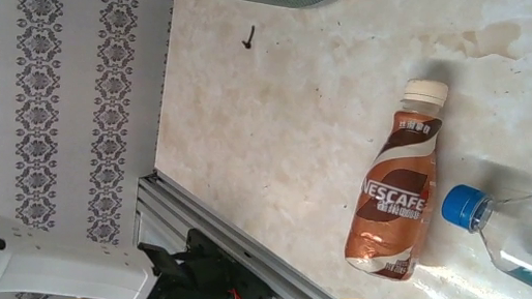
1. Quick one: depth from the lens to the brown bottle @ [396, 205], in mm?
The brown bottle @ [396, 205] is at a depth of 321 millimetres.
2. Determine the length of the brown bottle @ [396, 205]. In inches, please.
The estimate for the length of the brown bottle @ [396, 205] is 6.3 inches.
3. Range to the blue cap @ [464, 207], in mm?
The depth of the blue cap @ [464, 207] is 290 millimetres.
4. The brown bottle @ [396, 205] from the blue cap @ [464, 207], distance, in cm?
The distance of the brown bottle @ [396, 205] from the blue cap @ [464, 207] is about 4.6 centimetres.
